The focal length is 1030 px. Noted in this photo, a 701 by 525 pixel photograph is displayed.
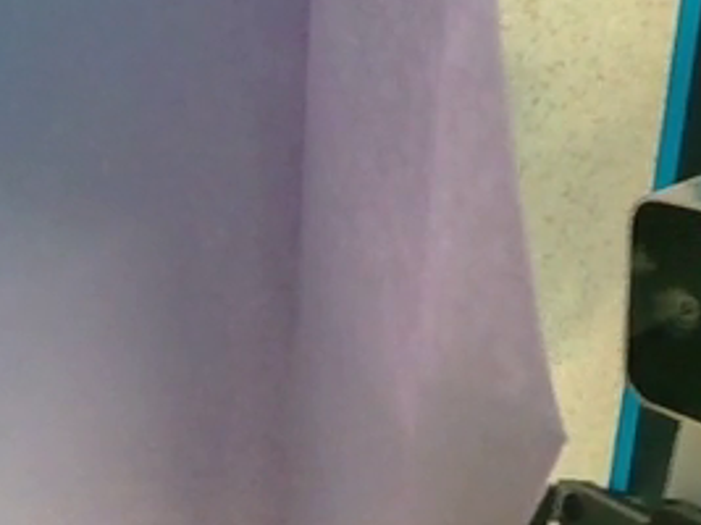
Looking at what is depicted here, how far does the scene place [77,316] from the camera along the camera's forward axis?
17.8 cm

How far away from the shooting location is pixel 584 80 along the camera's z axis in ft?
1.311

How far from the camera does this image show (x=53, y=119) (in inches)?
6.55

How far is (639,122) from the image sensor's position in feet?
1.594

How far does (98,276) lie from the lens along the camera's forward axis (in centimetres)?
18.1

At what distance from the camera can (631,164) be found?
1.597 feet

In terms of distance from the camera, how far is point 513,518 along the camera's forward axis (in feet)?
0.260

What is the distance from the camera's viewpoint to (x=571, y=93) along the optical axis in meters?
0.390

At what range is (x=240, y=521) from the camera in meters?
0.231
